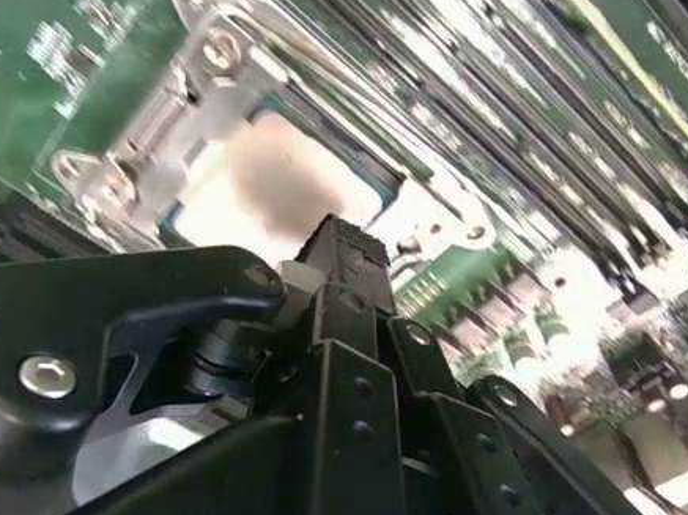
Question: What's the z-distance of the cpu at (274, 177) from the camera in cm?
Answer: 15.7 cm

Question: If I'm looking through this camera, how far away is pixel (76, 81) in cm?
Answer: 14.9 cm

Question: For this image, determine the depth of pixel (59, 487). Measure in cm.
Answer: 7.0 cm

